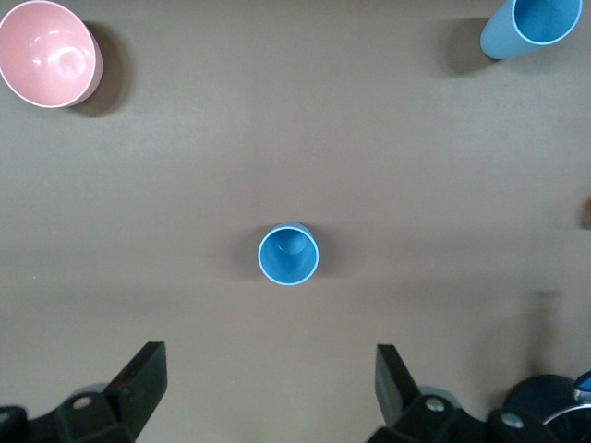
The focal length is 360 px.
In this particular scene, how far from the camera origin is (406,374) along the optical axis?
4.83 inches

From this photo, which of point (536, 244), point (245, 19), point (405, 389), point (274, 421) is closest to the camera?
point (405, 389)

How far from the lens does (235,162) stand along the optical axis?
548mm

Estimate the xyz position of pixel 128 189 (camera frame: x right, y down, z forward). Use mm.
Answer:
(-265, -52, 558)

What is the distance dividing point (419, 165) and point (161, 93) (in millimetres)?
404

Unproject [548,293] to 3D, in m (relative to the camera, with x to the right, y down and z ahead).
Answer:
(0.406, 0.113, 0.572)

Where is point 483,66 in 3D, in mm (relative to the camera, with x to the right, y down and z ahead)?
(270, -227, 515)

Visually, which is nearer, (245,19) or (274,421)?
(245,19)

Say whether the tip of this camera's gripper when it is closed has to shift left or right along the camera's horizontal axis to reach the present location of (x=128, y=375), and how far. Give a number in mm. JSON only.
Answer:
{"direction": "left", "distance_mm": 47}

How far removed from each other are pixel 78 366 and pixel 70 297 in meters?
0.13

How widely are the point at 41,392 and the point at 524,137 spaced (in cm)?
90.6

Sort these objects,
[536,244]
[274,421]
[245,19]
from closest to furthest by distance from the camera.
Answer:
[245,19] → [536,244] → [274,421]

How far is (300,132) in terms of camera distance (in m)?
0.54

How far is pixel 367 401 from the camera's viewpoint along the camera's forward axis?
2.012 feet

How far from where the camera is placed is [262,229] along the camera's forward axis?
565 mm

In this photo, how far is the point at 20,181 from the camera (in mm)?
560

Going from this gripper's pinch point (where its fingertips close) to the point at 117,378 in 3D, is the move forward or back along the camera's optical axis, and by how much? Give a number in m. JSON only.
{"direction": "back", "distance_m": 0.044}

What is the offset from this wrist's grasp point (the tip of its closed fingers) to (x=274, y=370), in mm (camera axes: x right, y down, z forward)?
(-29, 192, 444)

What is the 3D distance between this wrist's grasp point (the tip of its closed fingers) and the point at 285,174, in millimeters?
408

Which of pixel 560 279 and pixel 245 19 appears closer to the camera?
pixel 245 19

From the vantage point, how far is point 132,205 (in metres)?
0.56

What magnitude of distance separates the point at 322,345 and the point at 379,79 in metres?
0.43

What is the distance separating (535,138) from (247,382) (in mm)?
603

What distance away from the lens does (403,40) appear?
1.679 ft

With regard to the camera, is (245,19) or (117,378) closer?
(117,378)

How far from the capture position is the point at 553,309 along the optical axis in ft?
1.89

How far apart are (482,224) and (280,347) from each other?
0.38 m
